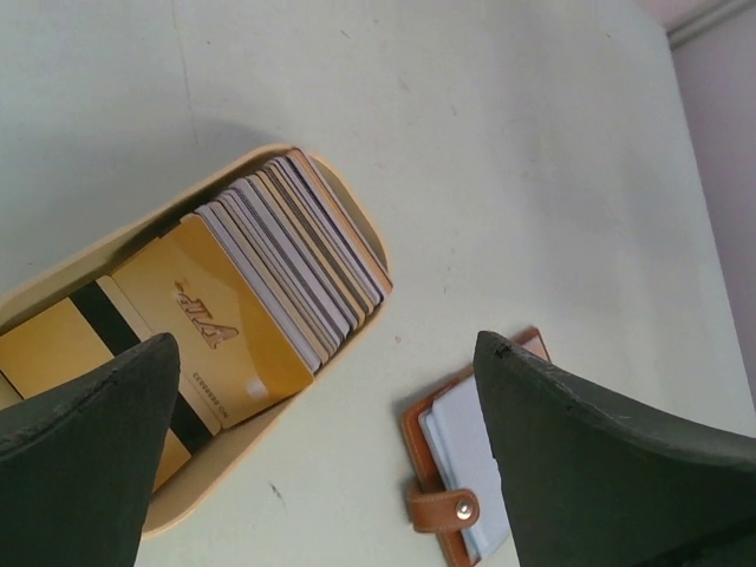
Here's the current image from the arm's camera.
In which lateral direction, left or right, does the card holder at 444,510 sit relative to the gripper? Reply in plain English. In the photo, the card holder at 444,510 is found to the right of the gripper.
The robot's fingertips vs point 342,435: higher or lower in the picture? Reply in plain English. In the picture, the robot's fingertips appear higher than point 342,435.
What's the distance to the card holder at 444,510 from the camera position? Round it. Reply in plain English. The camera is separated from the card holder at 444,510 by 0.28 m.
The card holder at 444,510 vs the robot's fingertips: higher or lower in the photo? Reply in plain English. The card holder at 444,510 is lower in the photo.
